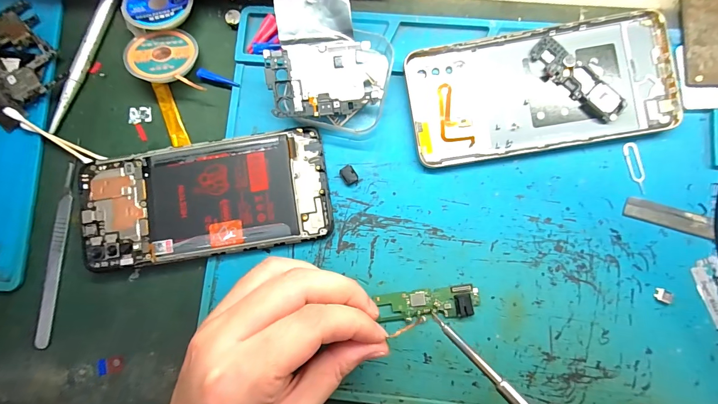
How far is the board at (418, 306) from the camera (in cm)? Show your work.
Opposite edges: (376, 305), (478, 293)
Actual span across the line of sight ≈ 6.3 cm
Apparent span = √((478 - 376)² + (305 - 293)²) = 103 px
Focal length ≈ 330 px
Distance from the camera = focal length · actual span / apparent span = 330 · 6.3 / 103 = 20.2 cm
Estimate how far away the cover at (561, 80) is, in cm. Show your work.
Opposite edges: (410, 112), (675, 66)
Actual span across the line of sight ≈ 17.0 cm
Apparent span = √((675 - 410)² + (112 - 66)²) = 269 px
Distance from the camera = focal length · actual span / apparent span = 330 · 17.0 / 269 = 20.9 cm
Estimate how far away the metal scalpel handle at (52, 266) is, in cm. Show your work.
Opposite edges: (71, 161), (40, 349)
Actual span across the line of sight ≈ 12.5 cm
Apparent span = √((71 - 40)² + (349 - 161)²) = 191 px
Distance from the camera = focal length · actual span / apparent span = 330 · 12.5 / 191 = 21.6 cm
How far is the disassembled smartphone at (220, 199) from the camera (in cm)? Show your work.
Opposite edges: (80, 218), (327, 181)
Actual span across the line of sight ≈ 16.1 cm
Apparent span = √((327 - 80)² + (218 - 181)²) = 250 px
Distance from the camera = focal length · actual span / apparent span = 330 · 16.1 / 250 = 21.3 cm
